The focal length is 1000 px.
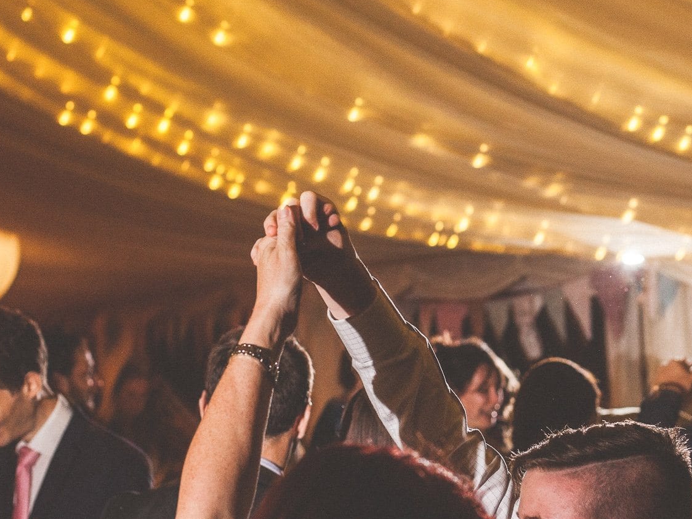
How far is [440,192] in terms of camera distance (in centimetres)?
483

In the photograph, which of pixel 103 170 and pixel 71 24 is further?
pixel 103 170

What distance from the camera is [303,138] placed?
4325mm

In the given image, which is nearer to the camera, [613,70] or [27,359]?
[27,359]

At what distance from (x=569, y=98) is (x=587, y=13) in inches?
18.5

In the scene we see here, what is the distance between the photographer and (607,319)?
6043 millimetres

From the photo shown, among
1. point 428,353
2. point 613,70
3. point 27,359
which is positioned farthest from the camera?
point 613,70

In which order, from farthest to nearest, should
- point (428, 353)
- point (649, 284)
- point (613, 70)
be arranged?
1. point (649, 284)
2. point (613, 70)
3. point (428, 353)

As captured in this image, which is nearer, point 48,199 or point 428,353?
point 428,353

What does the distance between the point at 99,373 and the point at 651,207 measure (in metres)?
5.53

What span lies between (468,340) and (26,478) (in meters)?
1.27

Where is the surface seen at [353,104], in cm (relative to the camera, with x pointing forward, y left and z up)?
(389, -3, 60)

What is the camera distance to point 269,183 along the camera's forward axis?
4.99m

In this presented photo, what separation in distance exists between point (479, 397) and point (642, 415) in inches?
18.9

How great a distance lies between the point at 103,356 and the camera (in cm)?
874

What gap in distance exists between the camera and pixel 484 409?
291 cm

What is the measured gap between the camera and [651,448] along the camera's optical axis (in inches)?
58.2

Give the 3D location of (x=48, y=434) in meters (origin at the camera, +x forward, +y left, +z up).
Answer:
(2.75, 0.78, -0.47)

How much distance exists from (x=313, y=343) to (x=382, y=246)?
4.21ft

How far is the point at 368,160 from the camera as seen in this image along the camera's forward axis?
14.8 ft

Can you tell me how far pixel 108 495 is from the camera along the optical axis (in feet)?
8.55

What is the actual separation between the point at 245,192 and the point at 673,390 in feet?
9.55

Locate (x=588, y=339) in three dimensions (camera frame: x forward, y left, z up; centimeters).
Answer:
(615, -152, -50)
